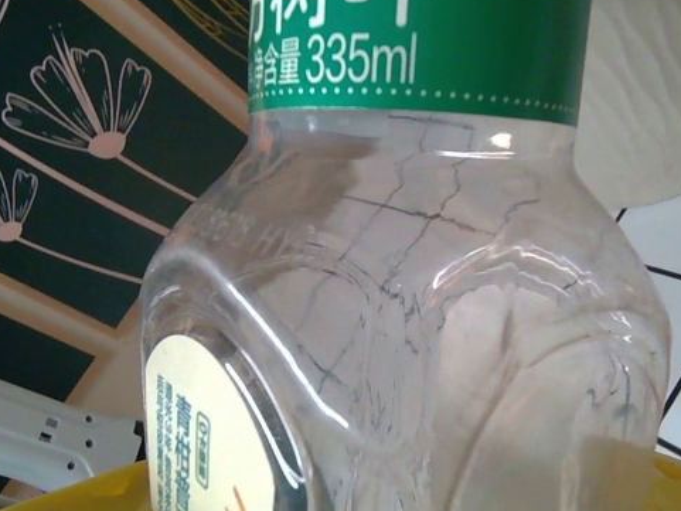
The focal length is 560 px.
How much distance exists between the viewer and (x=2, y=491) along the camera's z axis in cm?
66.3

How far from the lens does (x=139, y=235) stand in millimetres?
725

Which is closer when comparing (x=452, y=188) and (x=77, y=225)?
(x=452, y=188)

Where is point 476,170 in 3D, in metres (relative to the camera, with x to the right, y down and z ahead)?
(0.019, -0.012, 0.076)

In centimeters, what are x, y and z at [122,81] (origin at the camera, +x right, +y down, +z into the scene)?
(-25.6, -20.4, 67.8)

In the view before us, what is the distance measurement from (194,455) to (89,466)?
0.393 metres

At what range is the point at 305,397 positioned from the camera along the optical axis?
62mm

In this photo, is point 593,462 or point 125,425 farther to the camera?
point 125,425

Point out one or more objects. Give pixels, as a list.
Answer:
- clear plastic bottle [414,360]
- green band [414,33]

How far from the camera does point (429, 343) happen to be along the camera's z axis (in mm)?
66

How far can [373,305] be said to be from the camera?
0.068 metres

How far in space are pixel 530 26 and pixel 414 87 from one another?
0.057ft

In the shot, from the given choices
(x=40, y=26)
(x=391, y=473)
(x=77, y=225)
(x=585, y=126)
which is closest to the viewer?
(x=391, y=473)

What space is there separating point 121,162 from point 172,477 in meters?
0.688

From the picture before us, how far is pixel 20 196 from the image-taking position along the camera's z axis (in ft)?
2.144

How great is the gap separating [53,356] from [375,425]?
75.0cm

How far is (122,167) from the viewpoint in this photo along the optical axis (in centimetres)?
69.8

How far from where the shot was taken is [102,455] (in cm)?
41.1
